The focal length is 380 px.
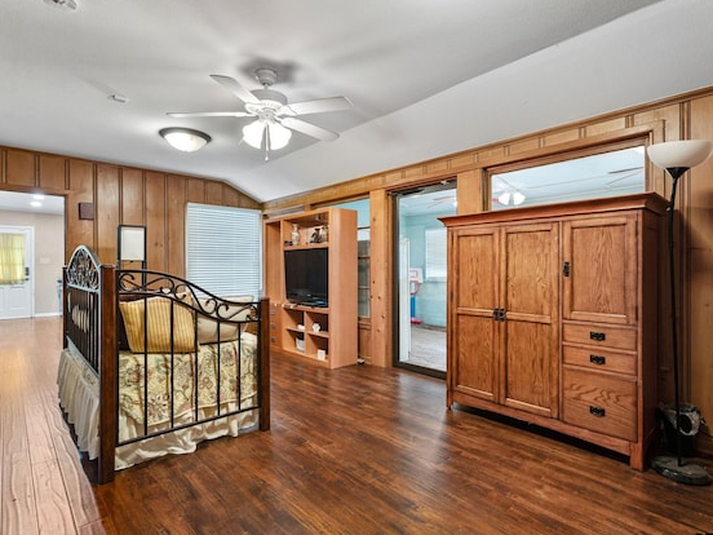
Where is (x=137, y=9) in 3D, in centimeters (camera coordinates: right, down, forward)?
(-126, -148, 217)

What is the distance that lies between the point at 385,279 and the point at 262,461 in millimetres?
2709

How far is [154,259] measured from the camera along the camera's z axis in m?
5.69

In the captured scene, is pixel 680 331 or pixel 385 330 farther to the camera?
pixel 385 330

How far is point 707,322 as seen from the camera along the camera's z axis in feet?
8.56

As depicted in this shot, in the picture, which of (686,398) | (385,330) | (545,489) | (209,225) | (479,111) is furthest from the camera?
(209,225)

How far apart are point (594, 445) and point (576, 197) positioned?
2306mm

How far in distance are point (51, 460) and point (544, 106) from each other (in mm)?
4282

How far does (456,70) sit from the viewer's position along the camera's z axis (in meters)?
2.92

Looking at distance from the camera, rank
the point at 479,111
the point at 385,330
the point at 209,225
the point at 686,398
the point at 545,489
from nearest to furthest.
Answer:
1. the point at 545,489
2. the point at 686,398
3. the point at 479,111
4. the point at 385,330
5. the point at 209,225

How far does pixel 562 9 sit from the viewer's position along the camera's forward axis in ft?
7.38

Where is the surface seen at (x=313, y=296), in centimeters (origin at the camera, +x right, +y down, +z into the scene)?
(-58, 38, 503)

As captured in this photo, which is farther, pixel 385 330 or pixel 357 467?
pixel 385 330

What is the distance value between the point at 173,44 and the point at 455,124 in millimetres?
2404

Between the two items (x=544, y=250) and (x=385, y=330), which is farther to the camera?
(x=385, y=330)

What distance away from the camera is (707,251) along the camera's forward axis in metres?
2.61

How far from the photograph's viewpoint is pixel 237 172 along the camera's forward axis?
233 inches

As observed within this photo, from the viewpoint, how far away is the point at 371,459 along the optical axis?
2.40 m

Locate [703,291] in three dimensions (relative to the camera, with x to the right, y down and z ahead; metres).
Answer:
(2.30, 0.16, 2.63)

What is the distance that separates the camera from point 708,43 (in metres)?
2.34

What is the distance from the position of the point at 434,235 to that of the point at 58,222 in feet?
30.6

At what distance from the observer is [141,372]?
2344 mm

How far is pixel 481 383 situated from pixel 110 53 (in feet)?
12.1
